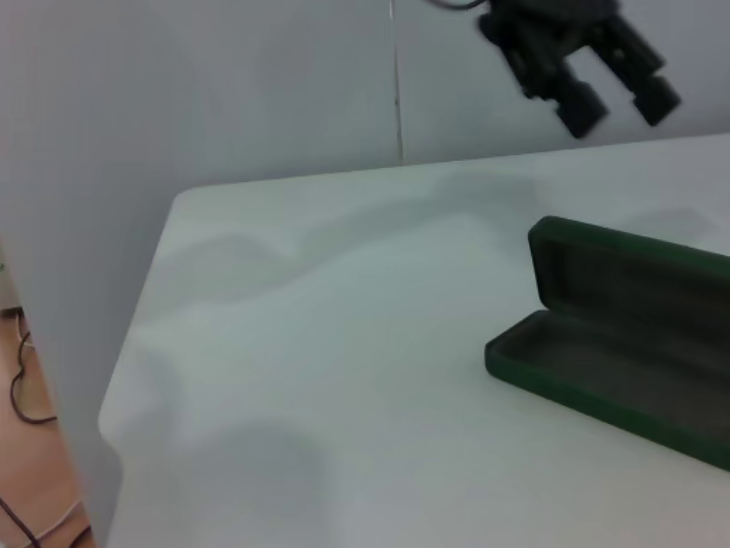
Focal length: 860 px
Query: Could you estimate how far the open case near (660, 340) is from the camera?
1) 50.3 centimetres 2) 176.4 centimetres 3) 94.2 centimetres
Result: 1
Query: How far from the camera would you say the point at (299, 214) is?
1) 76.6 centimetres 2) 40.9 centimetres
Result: 1
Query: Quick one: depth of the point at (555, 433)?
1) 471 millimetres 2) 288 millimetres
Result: 1
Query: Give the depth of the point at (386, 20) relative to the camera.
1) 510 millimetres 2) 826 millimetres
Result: 2
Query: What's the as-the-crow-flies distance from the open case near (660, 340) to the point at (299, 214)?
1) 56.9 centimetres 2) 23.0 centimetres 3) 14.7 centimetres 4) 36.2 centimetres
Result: 4
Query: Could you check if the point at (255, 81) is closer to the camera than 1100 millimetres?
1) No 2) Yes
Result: 2
